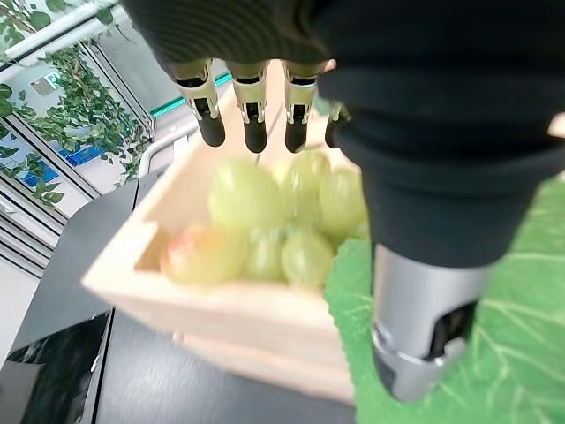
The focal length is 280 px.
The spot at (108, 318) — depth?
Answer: 13 inches
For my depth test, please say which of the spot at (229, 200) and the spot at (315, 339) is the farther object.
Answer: the spot at (229, 200)
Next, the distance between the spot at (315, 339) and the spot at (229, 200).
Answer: 3 inches
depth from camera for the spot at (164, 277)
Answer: 5 inches
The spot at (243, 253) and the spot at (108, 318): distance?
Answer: 11 inches
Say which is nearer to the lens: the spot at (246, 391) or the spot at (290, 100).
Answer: the spot at (290, 100)
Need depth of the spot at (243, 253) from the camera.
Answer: 5 inches
